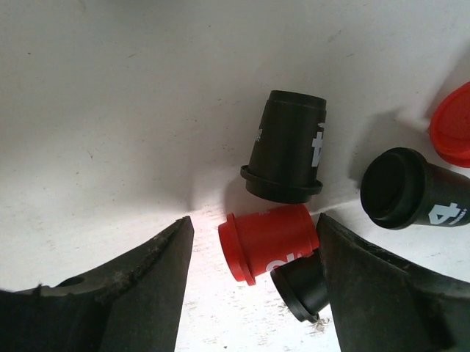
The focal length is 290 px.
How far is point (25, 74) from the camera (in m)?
0.134
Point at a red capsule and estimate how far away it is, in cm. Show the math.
Location: (268, 242)
Edge pixels: (224, 255), (314, 225)
Size in the image = sqrt((314 - 224)**2 + (255 - 225)**2) = 95 px
Physical size ~ 4.3 cm
Distance = focal length * physical size / size in the image = 290 * 4.3 / 95 = 13.1 cm
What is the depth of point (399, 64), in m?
0.121
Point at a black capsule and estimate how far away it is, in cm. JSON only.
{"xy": [302, 287], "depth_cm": 13.7}
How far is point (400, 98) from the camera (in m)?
0.126
